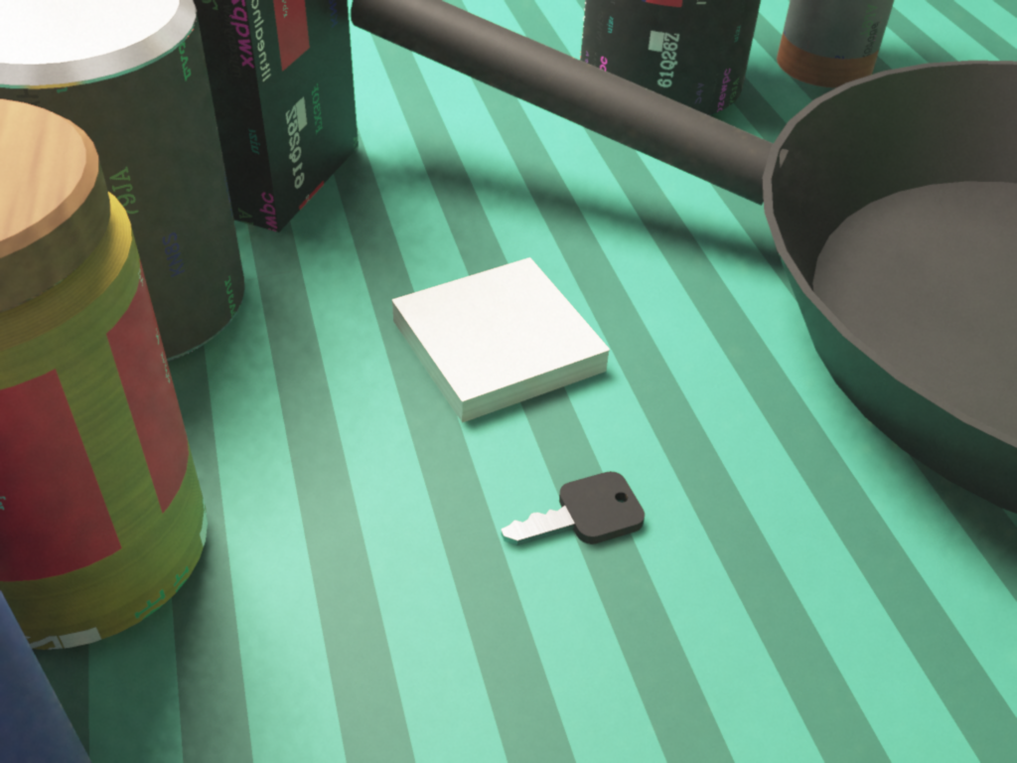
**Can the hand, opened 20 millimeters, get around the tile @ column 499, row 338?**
No.

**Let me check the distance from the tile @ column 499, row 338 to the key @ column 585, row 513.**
The 3D distance between the tile @ column 499, row 338 and the key @ column 585, row 513 comes to 74 millimeters.

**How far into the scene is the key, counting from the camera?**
Relative to the camera, the key sits at a depth of 308 millimeters.

